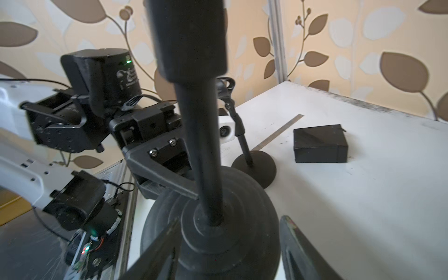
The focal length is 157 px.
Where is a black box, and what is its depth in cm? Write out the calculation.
Location: (320, 143)
Opposite edges: (320, 126), (320, 163)
Size in the image = 163 - 126 = 37 px
True size ≈ 8.0 cm
Distance = focal length × true size / size in the image = 157 × 8.0 / 37 = 33.9 cm
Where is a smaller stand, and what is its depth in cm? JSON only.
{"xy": [257, 169], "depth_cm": 37.6}
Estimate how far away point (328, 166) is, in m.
0.337
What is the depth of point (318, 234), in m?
0.254
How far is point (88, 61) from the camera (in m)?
0.185
